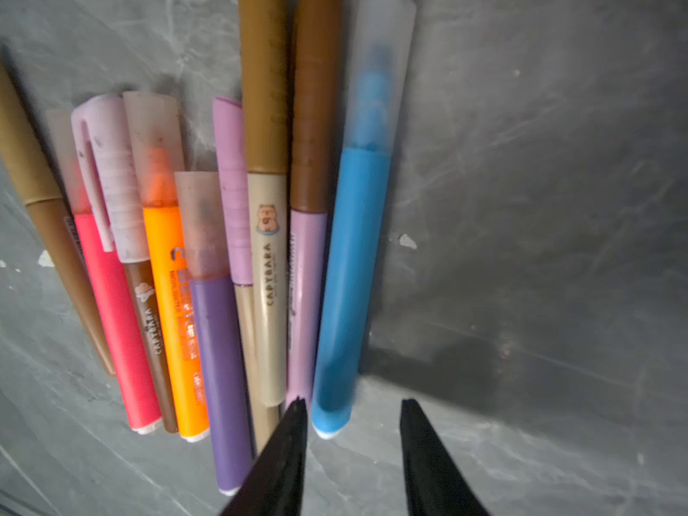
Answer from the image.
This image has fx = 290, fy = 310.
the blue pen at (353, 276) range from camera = 0.091 meters
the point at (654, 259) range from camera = 0.079 meters
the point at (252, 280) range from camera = 0.104 meters
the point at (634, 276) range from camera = 0.081 meters
